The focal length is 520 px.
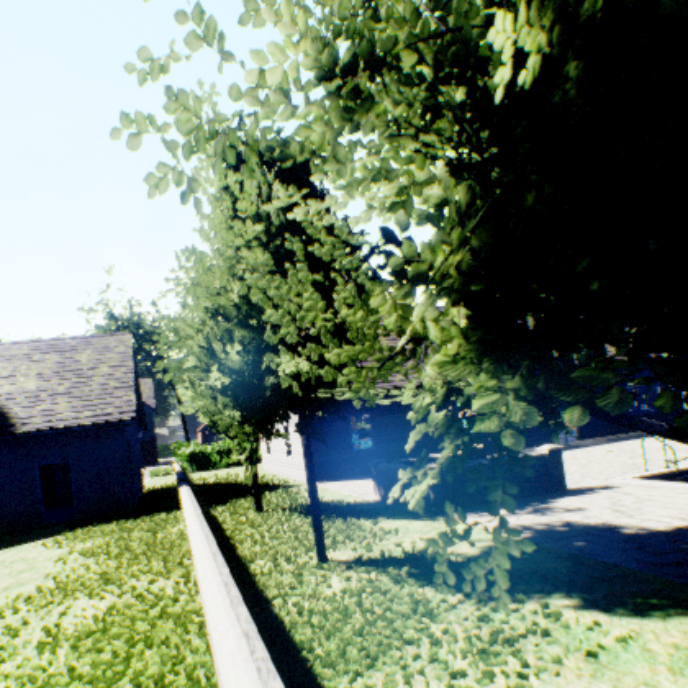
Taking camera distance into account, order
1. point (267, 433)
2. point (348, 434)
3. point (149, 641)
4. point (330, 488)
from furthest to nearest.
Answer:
point (348, 434), point (330, 488), point (267, 433), point (149, 641)

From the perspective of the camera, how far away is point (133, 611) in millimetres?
6661

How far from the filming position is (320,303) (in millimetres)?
2782

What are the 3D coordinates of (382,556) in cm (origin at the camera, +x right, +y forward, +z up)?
(63, 854, -360)

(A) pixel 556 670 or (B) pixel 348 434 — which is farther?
(B) pixel 348 434

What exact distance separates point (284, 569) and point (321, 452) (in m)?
12.8

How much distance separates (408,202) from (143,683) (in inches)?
199

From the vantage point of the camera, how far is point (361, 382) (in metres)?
2.63

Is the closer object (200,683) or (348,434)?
(200,683)

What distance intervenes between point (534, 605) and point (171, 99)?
612cm

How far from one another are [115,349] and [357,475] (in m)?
12.2

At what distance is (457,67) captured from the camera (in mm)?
1737

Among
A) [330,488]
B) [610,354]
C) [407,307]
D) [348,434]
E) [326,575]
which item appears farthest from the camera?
[610,354]

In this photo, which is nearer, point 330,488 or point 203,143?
point 203,143

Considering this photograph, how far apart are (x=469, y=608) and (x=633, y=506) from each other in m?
5.95

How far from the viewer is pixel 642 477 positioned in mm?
13510

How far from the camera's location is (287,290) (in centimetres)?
275

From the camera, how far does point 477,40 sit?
214 centimetres

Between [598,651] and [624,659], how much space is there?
228mm

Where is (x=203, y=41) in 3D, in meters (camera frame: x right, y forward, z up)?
(-0.58, 2.24, 1.20)

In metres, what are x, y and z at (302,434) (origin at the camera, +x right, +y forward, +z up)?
(-0.71, 8.44, -1.53)

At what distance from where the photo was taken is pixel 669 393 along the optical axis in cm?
171

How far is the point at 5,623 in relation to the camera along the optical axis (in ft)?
22.7
